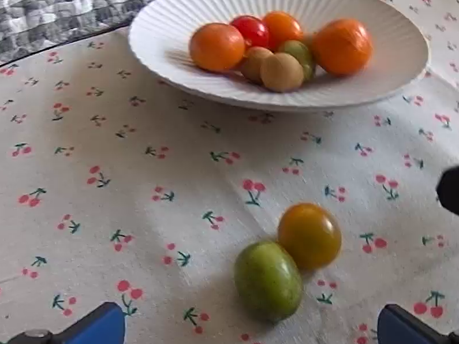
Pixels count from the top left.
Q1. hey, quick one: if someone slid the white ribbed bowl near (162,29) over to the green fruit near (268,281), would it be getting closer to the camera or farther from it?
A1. closer

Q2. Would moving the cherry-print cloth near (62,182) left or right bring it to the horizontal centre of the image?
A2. right

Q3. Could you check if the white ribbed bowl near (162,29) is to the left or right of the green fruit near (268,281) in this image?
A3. left

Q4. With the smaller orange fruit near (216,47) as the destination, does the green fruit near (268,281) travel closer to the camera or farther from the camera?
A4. farther

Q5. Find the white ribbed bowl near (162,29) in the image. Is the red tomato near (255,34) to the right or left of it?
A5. right

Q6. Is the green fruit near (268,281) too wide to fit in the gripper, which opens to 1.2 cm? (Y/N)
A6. Y

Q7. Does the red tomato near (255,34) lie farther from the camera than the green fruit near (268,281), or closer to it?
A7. farther

